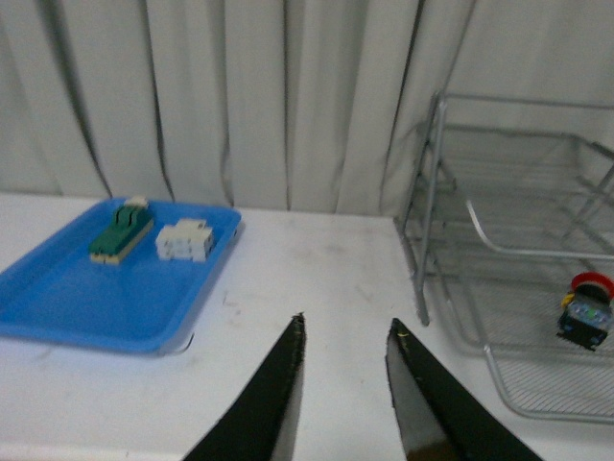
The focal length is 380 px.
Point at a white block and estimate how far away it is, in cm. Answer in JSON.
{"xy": [184, 239], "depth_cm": 55.3}
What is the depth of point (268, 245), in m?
0.625
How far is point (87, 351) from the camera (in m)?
0.428
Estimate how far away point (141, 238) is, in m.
0.612
